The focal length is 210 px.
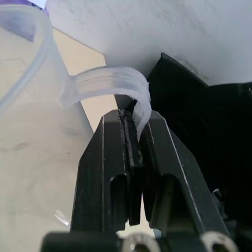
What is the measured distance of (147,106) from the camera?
0.073 metres

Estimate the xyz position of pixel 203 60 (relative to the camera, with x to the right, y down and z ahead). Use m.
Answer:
(0.307, -0.260, 0.829)

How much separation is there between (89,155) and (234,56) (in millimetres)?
925

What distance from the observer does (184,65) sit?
828 millimetres

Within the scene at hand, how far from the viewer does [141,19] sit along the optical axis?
628 mm

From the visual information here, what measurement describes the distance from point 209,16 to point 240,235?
77.1cm

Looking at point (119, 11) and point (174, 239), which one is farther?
point (119, 11)

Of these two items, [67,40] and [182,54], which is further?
[182,54]

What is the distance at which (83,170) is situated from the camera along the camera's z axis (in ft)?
0.197

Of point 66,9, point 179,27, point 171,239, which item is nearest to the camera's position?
point 171,239

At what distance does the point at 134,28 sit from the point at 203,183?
66.6cm

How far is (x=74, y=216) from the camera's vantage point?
2.40 inches

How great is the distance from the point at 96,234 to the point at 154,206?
0.062ft

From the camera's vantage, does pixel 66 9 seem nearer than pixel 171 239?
No

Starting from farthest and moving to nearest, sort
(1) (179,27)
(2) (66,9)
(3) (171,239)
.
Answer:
(1) (179,27)
(2) (66,9)
(3) (171,239)

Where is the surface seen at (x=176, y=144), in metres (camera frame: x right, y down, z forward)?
(0.016, 0.006, 0.067)

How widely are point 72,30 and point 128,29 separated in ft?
0.605

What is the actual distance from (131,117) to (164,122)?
12mm

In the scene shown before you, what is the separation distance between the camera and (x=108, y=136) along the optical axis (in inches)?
2.58

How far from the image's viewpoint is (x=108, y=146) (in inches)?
2.47

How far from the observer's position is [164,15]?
63.9 cm

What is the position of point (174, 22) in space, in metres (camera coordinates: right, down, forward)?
(0.157, -0.335, 0.670)

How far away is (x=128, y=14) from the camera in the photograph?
60.0cm
